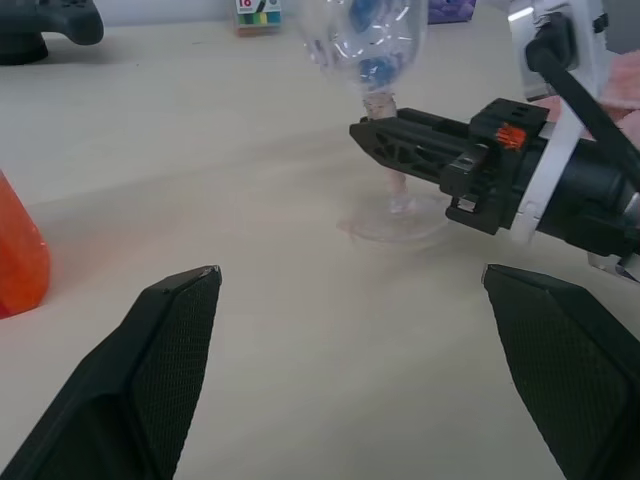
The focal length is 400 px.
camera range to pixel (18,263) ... 20 centimeters
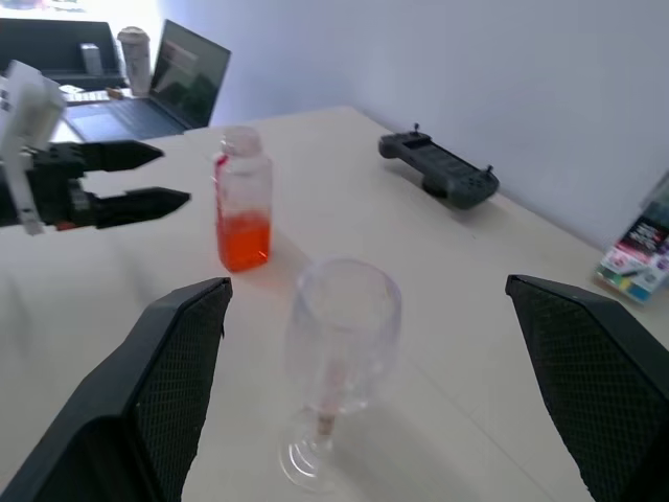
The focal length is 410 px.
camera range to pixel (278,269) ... 49 centimeters
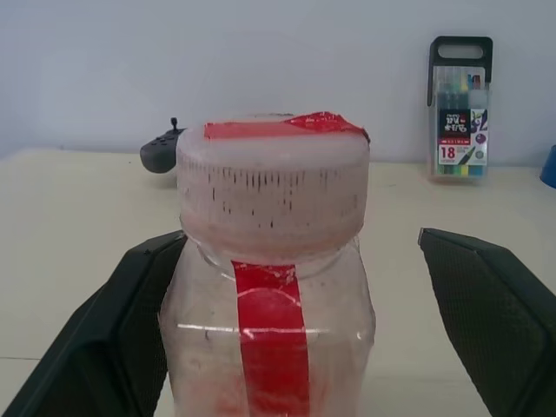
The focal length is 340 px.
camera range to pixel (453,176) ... 46 centimeters
